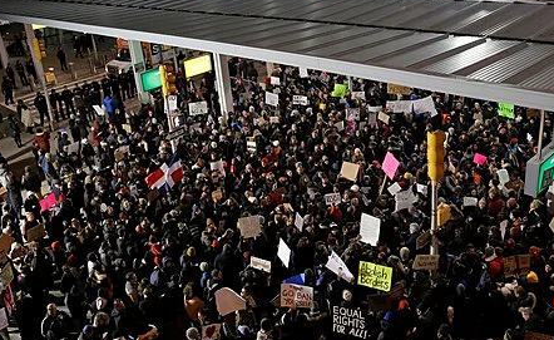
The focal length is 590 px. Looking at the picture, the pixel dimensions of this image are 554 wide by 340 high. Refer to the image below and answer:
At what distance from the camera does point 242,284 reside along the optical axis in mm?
9342

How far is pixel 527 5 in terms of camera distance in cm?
1544

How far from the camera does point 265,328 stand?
7.83 m

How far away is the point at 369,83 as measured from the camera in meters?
20.9

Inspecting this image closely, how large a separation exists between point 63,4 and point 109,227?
17.3m

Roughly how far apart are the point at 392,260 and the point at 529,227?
2.54 metres

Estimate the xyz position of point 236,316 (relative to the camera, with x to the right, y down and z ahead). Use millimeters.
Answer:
(-574, 2076, 8408)

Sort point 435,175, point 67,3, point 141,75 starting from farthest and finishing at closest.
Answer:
1. point 67,3
2. point 141,75
3. point 435,175

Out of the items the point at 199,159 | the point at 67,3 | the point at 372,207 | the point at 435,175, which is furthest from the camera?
the point at 67,3

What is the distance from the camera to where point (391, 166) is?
1111cm

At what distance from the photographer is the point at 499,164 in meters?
12.3

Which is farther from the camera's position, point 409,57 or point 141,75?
point 141,75

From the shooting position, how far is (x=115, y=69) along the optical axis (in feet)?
87.1

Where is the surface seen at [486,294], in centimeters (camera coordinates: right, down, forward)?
(293, 173, 817)

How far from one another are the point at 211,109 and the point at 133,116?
8.64ft

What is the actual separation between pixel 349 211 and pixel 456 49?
407cm

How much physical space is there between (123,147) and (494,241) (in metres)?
10.3

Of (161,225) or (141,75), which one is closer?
(161,225)

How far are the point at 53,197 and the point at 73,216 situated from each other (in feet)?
2.40

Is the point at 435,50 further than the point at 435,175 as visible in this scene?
Yes

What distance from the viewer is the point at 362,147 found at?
14.0 metres

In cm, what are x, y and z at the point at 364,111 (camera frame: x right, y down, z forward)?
(246, -166, 1638)

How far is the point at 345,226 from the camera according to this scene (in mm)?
10207
